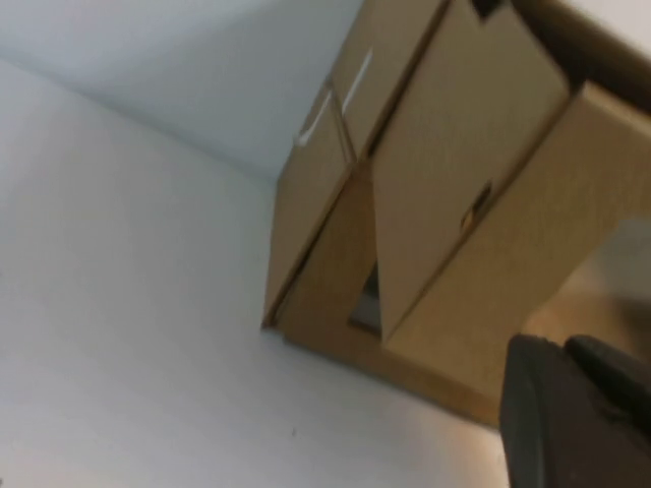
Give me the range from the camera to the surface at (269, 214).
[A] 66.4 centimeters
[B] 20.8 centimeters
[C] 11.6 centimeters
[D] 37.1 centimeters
A
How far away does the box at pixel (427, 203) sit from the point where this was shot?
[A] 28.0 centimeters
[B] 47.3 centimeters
A
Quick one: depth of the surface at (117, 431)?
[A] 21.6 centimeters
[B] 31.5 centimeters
B
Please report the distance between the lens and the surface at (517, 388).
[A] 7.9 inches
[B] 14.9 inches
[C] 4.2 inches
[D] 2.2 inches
C
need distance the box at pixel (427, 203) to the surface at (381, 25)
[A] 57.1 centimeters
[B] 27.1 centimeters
B
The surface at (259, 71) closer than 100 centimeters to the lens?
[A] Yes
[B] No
A
